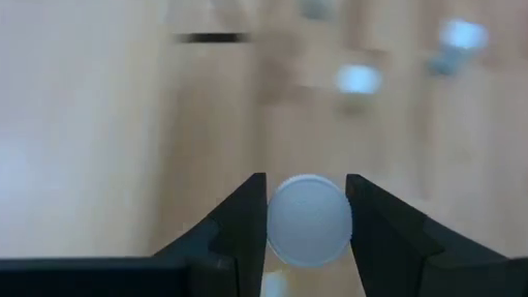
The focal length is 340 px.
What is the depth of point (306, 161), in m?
0.343
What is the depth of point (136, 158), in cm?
21.6
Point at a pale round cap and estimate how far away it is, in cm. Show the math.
Pixel: (307, 220)
Edge pixels: (309, 175), (309, 267)
Size in pixels = 267 - 175 = 92 px
Real size ≈ 2.7 cm
Distance from the camera = focal length * real size / size in pixels = 340 * 2.7 / 92 = 10.0 cm
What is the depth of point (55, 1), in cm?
26.0
